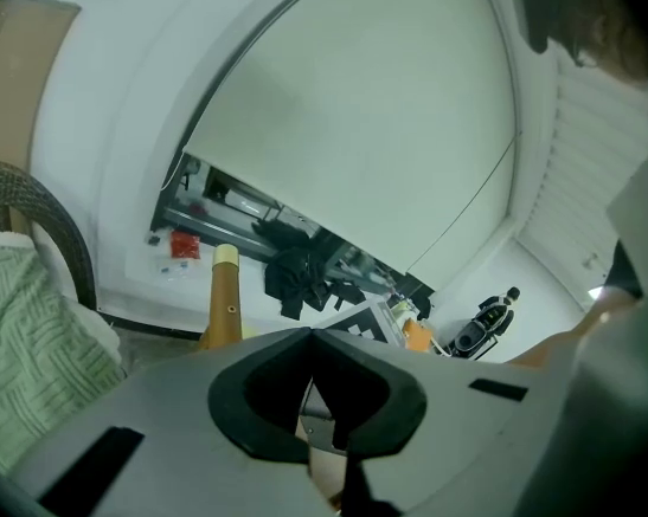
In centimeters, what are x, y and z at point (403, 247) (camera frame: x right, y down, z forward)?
(58.0, -7.2, 126.4)

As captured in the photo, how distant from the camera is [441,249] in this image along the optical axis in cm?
160.1

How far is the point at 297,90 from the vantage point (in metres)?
0.410

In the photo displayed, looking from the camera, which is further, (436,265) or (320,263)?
(436,265)

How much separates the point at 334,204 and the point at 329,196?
47mm

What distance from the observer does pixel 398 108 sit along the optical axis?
0.563 m

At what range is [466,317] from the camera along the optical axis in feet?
9.198

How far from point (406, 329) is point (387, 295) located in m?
0.323

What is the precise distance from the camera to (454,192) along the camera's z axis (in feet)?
3.612

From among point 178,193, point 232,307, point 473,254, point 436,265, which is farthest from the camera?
point 473,254

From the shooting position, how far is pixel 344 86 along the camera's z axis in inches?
17.63

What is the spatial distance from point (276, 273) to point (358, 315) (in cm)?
72.4

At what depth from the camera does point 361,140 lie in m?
0.609

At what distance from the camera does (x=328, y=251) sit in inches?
42.84

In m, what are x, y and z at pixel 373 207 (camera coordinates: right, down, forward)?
(0.254, -0.255, 0.873)

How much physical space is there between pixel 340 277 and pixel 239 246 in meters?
0.813

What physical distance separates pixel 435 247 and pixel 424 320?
1.339 m

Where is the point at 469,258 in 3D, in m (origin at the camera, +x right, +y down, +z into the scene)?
(2.254, 0.037, 2.404)

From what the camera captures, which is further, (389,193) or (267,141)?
(389,193)

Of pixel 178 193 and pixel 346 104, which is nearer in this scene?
pixel 346 104

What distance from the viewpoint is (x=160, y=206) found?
1.634ft

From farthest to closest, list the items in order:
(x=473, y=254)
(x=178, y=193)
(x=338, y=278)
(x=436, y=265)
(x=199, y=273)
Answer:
1. (x=473, y=254)
2. (x=436, y=265)
3. (x=338, y=278)
4. (x=178, y=193)
5. (x=199, y=273)

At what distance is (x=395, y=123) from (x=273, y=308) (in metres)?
0.948
